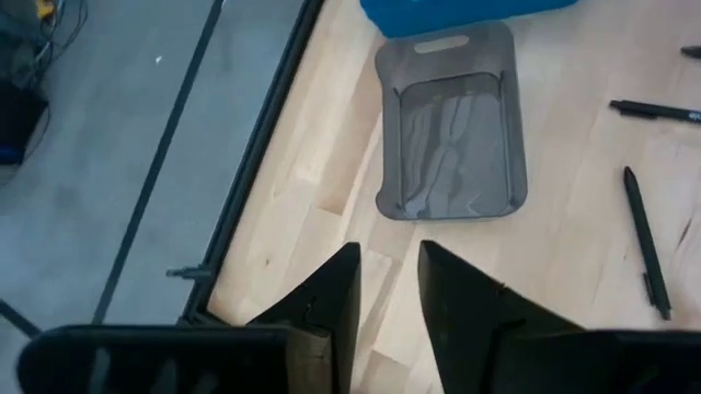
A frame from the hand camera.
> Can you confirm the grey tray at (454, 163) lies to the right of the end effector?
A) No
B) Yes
B
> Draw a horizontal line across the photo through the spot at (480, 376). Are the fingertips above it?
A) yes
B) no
A
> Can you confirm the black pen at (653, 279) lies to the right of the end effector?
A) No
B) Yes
B
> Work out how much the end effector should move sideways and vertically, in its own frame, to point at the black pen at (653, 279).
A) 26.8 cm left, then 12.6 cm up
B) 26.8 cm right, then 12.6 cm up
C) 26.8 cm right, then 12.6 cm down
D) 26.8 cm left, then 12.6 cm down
C
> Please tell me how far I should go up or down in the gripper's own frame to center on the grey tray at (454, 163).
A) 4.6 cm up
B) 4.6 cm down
B
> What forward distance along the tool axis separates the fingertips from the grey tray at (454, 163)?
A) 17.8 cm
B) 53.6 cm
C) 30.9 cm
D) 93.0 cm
C
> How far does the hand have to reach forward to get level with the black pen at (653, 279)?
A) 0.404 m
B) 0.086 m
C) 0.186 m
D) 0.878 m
C
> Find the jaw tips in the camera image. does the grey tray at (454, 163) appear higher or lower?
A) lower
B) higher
B
